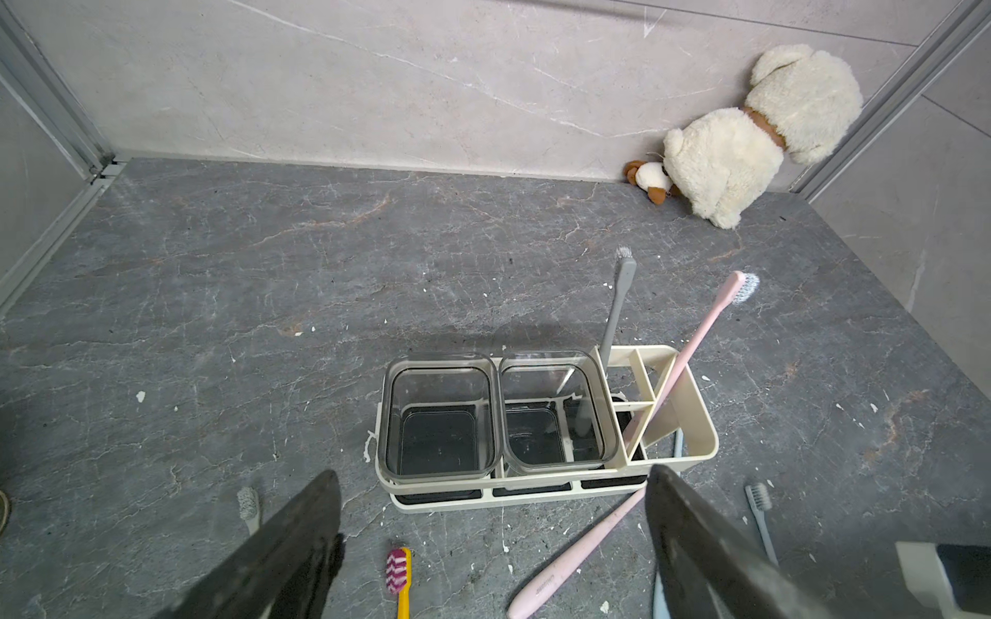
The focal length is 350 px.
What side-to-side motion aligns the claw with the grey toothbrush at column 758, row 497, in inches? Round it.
right: 10
